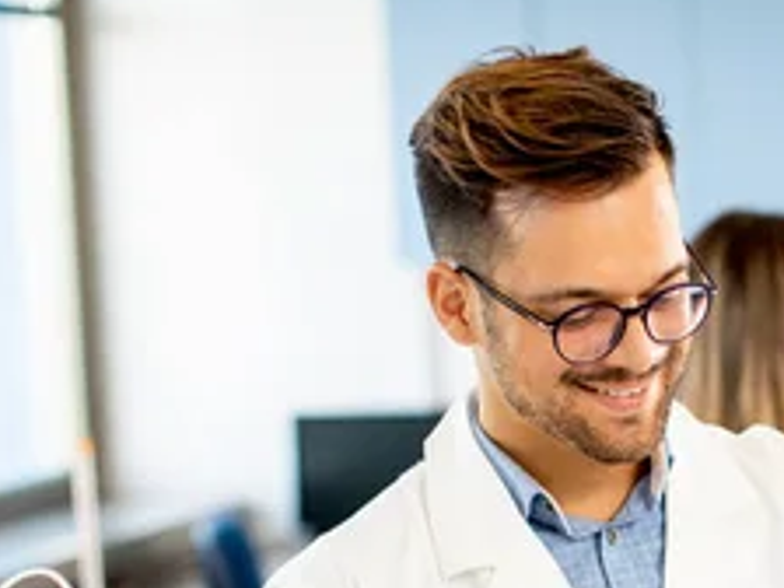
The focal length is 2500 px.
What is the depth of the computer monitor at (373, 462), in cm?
560.9
